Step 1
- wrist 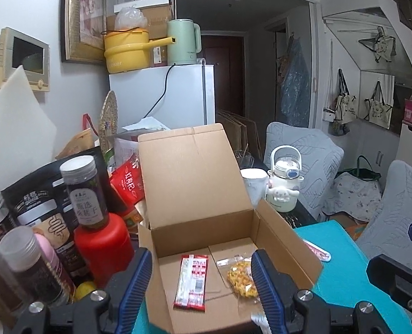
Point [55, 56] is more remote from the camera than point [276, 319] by 0.477 meters.
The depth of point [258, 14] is 2.272 meters.
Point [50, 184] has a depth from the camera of 0.328 meters.
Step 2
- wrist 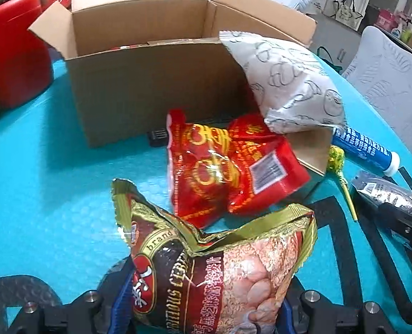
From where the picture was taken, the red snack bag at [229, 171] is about 0.136 meters away.
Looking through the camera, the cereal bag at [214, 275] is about 0.067 meters away.
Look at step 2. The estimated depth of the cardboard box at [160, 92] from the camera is 0.166 meters.
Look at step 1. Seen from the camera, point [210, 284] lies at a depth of 0.386 meters.
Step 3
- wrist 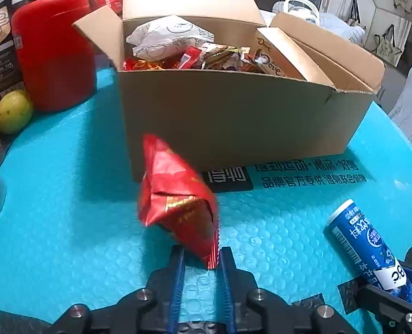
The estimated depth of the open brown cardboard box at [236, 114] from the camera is 0.136 meters.
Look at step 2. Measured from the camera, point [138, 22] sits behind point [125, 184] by 0.205 meters.
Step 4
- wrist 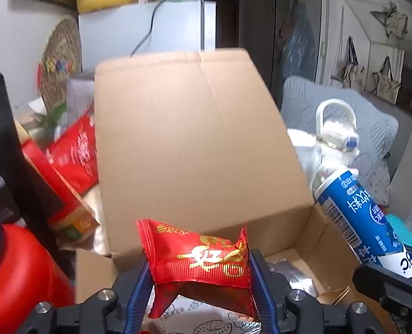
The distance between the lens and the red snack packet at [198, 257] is 0.091 meters.
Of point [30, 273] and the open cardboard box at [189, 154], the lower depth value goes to point [30, 273].
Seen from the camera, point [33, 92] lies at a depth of 0.457 meters.
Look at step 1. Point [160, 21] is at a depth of 0.988 meters.
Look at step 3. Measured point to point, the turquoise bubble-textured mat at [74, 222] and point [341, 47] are 0.320 meters apart.
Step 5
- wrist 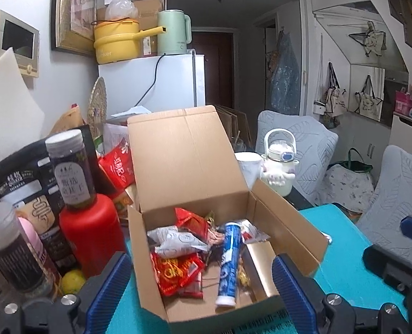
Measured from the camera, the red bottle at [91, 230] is 0.282 meters away.
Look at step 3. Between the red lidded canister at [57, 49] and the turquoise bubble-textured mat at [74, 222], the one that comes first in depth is the turquoise bubble-textured mat.
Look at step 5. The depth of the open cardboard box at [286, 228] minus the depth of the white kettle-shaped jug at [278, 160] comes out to -0.222 meters.
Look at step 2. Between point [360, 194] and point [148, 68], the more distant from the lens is point [360, 194].
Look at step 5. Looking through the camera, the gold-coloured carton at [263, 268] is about 0.295 meters away.
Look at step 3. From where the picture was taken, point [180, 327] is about 0.091 meters away.
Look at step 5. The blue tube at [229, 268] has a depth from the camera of 0.317 meters.
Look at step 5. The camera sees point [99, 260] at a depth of 0.305 meters.
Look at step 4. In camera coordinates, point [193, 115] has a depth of 0.244 meters.
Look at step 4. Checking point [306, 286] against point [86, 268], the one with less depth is point [86, 268].
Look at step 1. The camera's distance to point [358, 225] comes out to 1.329 meters.
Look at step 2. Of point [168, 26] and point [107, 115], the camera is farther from point [168, 26].
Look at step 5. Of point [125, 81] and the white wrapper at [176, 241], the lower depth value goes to the white wrapper at [176, 241].
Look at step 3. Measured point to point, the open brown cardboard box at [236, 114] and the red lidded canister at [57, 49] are 0.212 meters apart.
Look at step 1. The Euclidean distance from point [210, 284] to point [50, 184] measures 0.362 meters.
